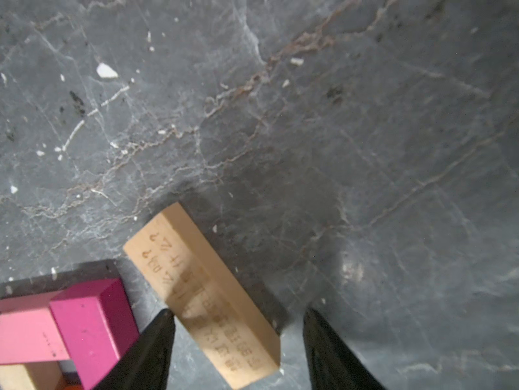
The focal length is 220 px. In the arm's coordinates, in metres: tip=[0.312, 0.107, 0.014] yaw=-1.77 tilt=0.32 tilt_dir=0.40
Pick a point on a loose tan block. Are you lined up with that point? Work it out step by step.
Loose tan block: at (203, 286)
Spot straight below the gripper: (242, 319)
Error right in the image: about -0.014 m
Error up in the image: about 0.019 m
Image right, in the arm's axes = (cos(yaw), sin(yaw)) = (cos(-1.77), sin(-1.77)) = (-0.198, -0.980)
Image up, in the arm's axes = (-sin(yaw), cos(yaw)) = (0.980, -0.198)
Move = error right * image right + error up * image up = -0.014 * (-0.198, -0.980) + 0.019 * (0.980, -0.198) = (0.021, 0.010) m
Target = tip + move = (0.312, 0.107) + (0.021, 0.010) = (0.333, 0.117) m
Length of the move = sqrt(0.021^2 + 0.010^2) = 0.023 m
Lined up (within 0.02 m)? 0.023 >= 0.02, so no
